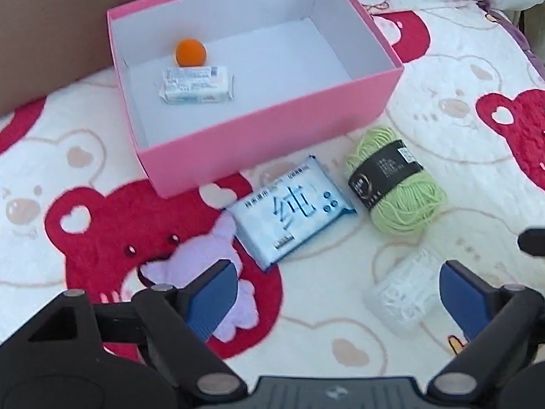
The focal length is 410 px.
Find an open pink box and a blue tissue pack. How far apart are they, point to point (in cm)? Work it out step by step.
Open pink box: pixel (277, 142), depth ≈ 42.8 cm
Blue tissue pack: pixel (291, 212), depth ≈ 42.6 cm
Gap across the image ≈ 7.6 cm
Depth gap = 42.8 − 42.6 = 0.2 cm
Distance = √(gap across the image² + depth gap²) = √(7.6² + 0.2²) = 7.6 cm
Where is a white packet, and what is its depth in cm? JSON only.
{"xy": [197, 83], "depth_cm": 46.4}
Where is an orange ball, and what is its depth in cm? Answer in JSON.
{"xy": [190, 51], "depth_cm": 46.7}
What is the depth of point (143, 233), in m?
0.40
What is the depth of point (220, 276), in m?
0.13
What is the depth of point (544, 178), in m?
0.52
